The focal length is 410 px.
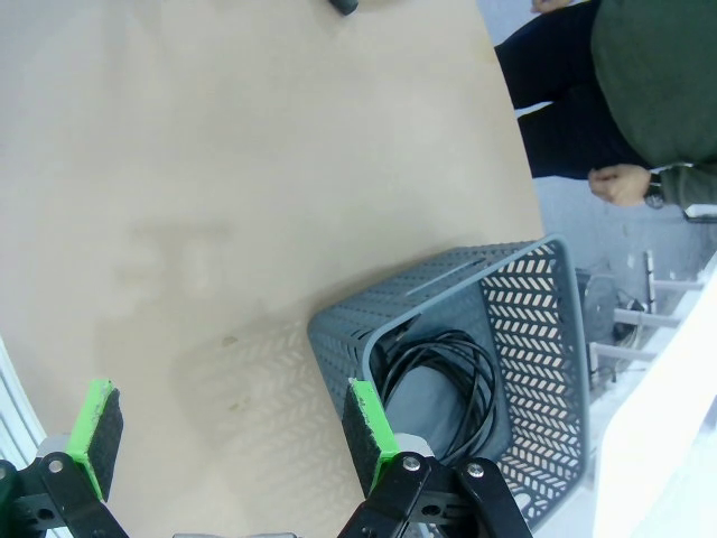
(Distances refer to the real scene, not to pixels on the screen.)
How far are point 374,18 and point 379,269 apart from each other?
244 millimetres

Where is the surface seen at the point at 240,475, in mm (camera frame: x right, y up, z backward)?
(-103, -179, -339)

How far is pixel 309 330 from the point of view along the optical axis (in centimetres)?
33.0

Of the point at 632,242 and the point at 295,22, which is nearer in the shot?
the point at 295,22

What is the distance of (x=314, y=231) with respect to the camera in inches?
13.38

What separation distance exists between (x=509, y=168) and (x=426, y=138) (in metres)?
0.080

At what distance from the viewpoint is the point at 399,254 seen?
1.118 feet

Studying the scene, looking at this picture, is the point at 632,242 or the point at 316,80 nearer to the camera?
the point at 316,80

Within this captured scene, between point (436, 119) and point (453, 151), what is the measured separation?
3.3 centimetres

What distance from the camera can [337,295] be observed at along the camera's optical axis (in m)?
0.341

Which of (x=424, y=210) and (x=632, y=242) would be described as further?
(x=632, y=242)

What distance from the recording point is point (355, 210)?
0.340 m

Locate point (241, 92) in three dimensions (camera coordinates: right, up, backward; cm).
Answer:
(-10.1, 17.3, -33.7)

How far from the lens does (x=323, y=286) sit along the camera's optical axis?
340 millimetres

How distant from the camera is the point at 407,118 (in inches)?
13.37

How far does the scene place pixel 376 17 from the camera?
33.8cm

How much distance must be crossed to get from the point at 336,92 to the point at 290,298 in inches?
7.36
